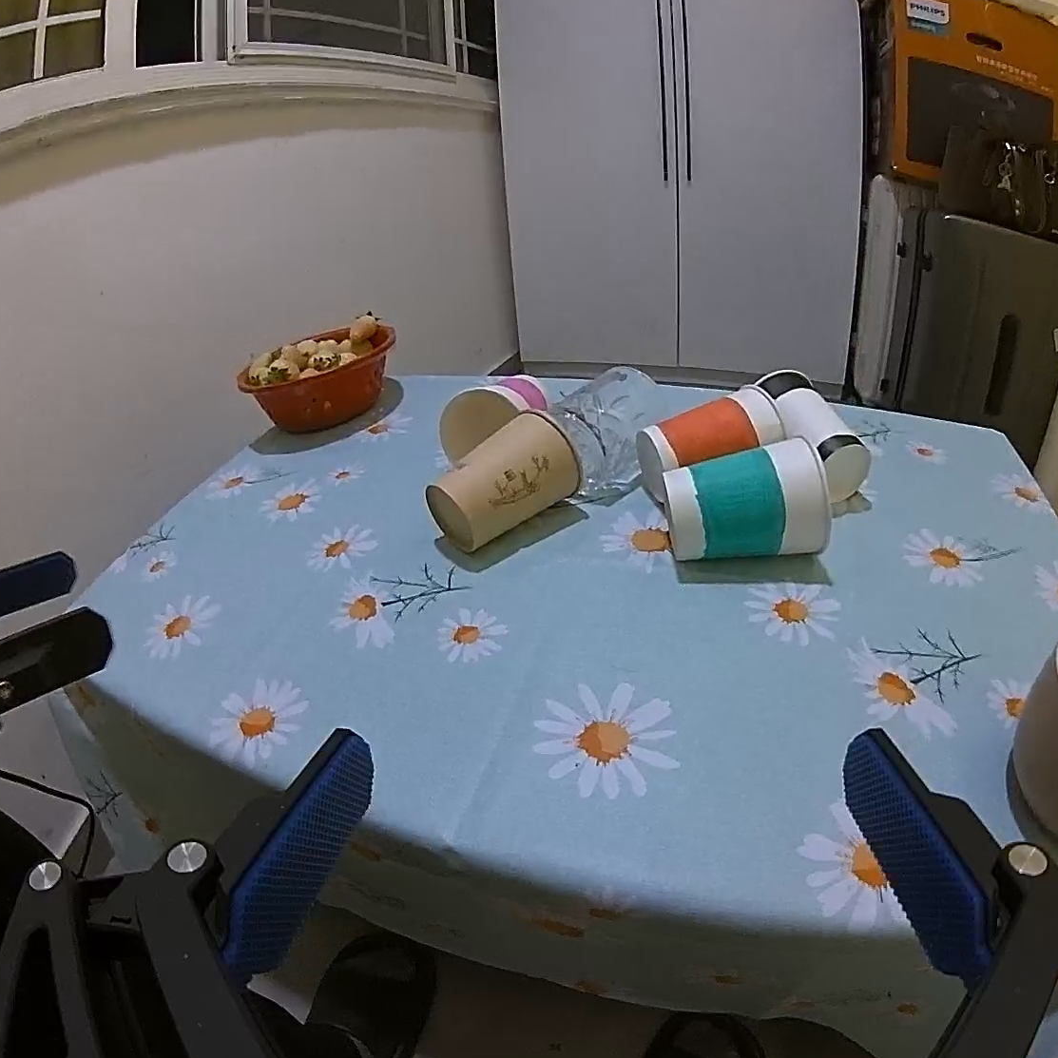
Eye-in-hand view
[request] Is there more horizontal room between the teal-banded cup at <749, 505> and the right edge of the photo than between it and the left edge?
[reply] No
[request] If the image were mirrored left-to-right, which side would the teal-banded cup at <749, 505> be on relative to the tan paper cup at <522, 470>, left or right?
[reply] Left
